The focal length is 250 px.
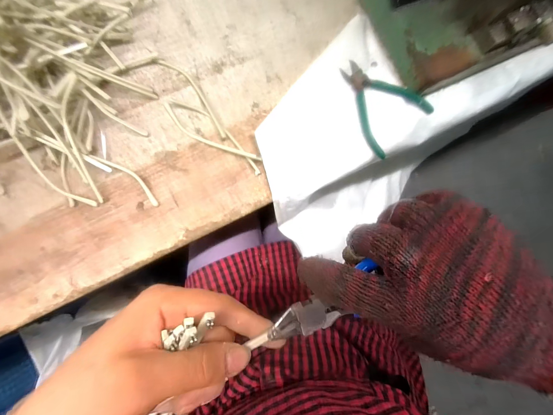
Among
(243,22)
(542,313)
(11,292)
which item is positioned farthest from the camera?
(243,22)

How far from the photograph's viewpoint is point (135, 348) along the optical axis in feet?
0.438

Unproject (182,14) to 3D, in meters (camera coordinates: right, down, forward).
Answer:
(-0.124, -0.252, 0.326)

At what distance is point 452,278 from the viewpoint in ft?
0.439

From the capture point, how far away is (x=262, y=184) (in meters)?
0.306

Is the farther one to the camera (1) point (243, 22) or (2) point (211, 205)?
(1) point (243, 22)

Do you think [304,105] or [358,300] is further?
[304,105]

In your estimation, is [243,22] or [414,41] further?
[243,22]

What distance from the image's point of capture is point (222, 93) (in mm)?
317

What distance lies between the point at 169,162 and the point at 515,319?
1.070 ft

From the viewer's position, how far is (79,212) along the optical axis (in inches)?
11.21

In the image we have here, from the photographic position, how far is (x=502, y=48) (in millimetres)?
312

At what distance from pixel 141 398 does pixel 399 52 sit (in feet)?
1.375

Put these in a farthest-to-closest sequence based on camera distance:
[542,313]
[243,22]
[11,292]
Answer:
[243,22] > [11,292] > [542,313]

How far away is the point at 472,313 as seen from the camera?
128mm

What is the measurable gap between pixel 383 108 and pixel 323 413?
13.23 inches

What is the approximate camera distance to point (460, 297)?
0.131 m

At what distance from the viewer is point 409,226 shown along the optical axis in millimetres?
151

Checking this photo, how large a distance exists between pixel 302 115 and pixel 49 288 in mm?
352

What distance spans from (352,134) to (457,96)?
0.547 feet

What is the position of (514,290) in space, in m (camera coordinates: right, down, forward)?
(0.125, 0.044, 0.130)

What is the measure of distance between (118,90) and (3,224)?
0.654ft

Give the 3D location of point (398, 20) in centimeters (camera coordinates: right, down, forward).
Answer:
(15.3, -23.4, 31.1)
